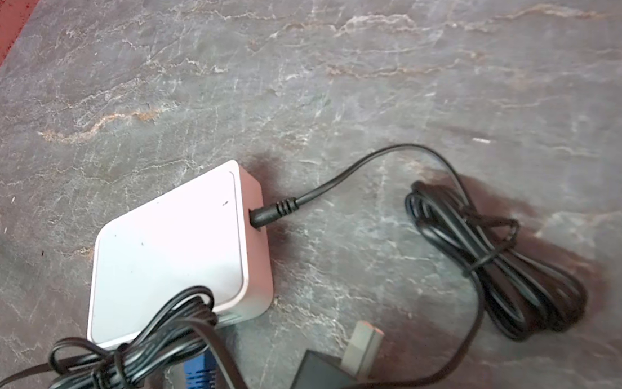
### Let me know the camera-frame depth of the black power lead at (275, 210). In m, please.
0.176

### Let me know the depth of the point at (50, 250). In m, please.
0.268

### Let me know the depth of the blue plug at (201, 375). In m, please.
0.156

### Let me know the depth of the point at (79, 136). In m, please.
0.312

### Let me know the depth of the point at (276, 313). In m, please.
0.171

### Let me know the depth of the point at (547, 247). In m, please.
0.139

